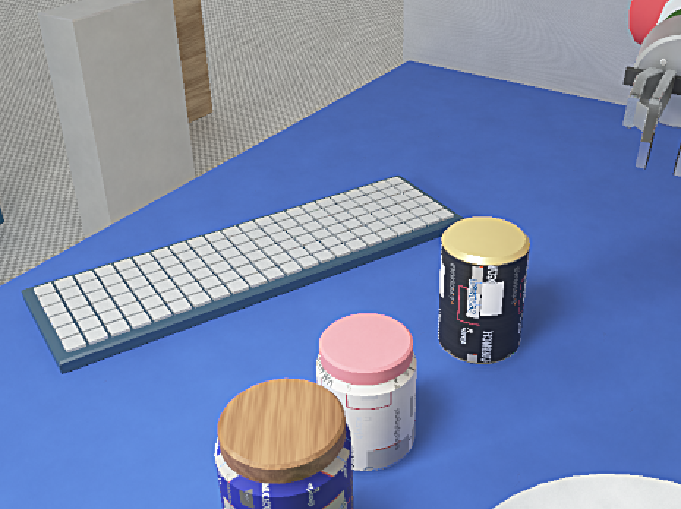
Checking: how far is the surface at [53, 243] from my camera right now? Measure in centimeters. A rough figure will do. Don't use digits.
Two hundred fourteen centimetres.

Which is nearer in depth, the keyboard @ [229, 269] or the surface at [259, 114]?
The keyboard @ [229, 269].

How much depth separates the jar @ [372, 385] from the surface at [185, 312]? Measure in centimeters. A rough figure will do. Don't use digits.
Twenty centimetres.

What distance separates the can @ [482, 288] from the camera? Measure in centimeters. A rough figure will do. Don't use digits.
Sixty-seven centimetres.

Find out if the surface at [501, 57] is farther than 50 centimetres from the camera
Yes.

